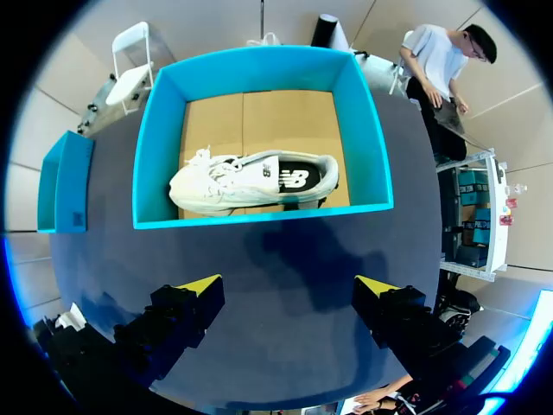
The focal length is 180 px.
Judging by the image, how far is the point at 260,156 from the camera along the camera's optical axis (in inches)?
9.61

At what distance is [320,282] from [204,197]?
27.3 centimetres

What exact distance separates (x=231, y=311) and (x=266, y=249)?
6.37 inches

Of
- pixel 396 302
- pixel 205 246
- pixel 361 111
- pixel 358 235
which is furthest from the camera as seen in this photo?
pixel 358 235

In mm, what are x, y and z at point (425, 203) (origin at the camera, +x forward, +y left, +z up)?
(386, -364, 24)

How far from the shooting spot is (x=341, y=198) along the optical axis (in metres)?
0.360

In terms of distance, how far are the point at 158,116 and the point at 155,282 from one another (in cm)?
35.5

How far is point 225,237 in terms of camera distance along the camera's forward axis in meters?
0.338

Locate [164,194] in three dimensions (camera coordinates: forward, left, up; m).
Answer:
(0.276, 0.227, 0.034)

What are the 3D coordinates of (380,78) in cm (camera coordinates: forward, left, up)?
(126.1, -90.4, 132.4)

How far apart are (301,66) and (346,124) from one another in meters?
0.153

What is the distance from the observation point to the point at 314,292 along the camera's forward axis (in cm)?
35.1

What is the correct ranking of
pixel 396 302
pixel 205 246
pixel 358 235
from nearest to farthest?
pixel 396 302, pixel 205 246, pixel 358 235

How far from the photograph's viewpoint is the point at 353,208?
0.714 ft

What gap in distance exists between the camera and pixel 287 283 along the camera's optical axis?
34.7 cm

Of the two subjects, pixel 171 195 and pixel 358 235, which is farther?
pixel 358 235

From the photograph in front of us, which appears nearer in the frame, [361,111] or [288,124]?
[361,111]

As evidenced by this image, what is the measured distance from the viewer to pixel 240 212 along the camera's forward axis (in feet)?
1.086

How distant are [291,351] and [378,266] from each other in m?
0.286

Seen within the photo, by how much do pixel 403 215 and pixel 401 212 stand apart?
0.010 metres

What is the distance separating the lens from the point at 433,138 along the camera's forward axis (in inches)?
27.89

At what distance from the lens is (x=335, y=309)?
354 mm
